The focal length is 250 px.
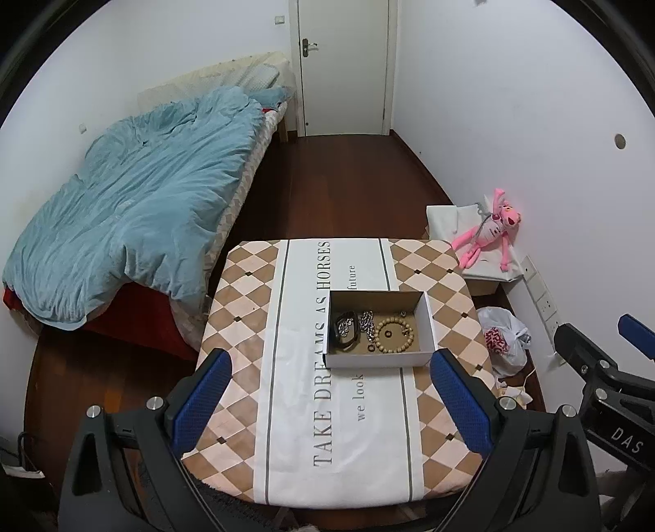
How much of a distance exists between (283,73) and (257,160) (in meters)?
1.303

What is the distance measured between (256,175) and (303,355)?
65.47 inches

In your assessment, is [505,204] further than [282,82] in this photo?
No

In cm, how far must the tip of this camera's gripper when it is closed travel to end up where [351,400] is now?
30.1

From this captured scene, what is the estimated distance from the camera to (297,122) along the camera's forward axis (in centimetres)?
209.1

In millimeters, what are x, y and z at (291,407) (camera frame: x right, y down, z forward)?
(-63, 212, 372)

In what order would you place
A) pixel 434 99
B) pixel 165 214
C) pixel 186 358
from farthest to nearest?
pixel 434 99 → pixel 186 358 → pixel 165 214

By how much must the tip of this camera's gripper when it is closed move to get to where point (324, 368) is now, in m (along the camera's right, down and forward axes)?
(-0.007, 0.121, 0.285)

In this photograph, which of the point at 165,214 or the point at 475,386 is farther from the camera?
the point at 165,214

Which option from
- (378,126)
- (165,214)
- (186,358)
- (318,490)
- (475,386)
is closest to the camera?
(475,386)

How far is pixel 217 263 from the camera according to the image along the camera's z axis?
734 millimetres

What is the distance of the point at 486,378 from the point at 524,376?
0.639m

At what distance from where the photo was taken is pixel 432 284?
52.3 cm

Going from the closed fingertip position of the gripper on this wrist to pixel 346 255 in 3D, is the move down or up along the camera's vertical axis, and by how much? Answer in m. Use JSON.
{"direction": "up", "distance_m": 0.088}

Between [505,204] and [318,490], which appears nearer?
[318,490]

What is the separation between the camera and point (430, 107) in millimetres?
1327

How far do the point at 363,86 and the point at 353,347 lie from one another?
2372 millimetres

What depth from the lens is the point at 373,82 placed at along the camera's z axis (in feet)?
5.837

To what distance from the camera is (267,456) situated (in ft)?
1.037

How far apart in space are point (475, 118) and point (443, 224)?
60.7 centimetres

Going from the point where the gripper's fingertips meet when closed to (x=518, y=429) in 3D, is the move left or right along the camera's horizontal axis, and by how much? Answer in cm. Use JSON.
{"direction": "right", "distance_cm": 5.9}

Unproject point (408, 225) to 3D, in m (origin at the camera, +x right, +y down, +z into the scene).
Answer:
(0.446, -0.296, 1.341)

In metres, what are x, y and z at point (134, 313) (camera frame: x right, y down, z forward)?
(-0.535, 0.096, 0.535)

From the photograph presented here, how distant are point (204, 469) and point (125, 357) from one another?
2.996 ft

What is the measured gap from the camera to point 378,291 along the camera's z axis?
0.433 metres

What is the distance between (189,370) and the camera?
2.739ft

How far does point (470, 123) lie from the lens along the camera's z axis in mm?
956
